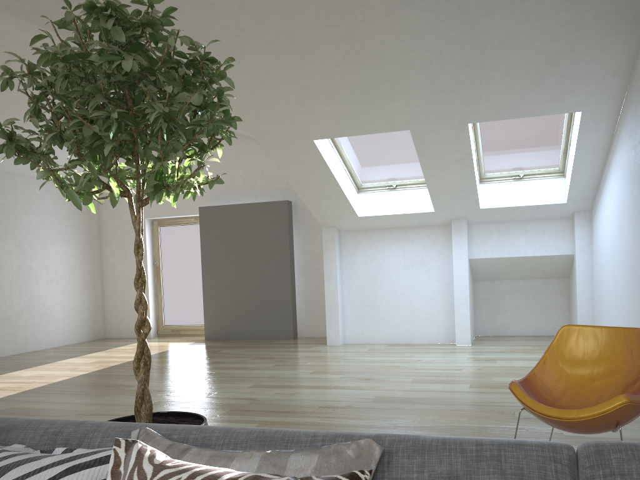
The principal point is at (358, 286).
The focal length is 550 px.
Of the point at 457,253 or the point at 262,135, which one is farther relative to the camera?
the point at 457,253

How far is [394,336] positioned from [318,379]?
258 centimetres

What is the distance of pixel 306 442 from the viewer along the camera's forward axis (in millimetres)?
1312

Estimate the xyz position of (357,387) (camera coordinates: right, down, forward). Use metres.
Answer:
(-0.01, 0.93, 5.10)

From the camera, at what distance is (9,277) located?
8373 mm

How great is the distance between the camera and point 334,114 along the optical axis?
5.50 m

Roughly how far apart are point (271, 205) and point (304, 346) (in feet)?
8.01

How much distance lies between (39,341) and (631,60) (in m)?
8.94

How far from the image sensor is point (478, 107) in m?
5.26

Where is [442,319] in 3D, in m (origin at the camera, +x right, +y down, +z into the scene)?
(1.17, 0.46, 7.77)

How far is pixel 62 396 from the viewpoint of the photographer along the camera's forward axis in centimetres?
520

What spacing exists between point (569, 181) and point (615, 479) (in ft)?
19.7

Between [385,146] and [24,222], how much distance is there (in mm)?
5923

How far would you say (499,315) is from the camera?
27.5 ft

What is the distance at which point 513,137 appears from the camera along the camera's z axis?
20.7 feet

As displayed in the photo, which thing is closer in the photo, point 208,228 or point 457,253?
point 457,253

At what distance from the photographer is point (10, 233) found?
8415 millimetres

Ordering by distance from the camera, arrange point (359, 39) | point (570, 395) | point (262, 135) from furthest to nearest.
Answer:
point (262, 135)
point (359, 39)
point (570, 395)

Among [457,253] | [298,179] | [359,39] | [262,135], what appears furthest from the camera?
[457,253]

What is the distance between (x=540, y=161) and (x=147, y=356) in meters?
5.92

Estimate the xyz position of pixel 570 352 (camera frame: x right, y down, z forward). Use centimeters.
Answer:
(118, 37, 308)

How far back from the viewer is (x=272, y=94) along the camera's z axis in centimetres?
527

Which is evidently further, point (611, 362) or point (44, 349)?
point (44, 349)
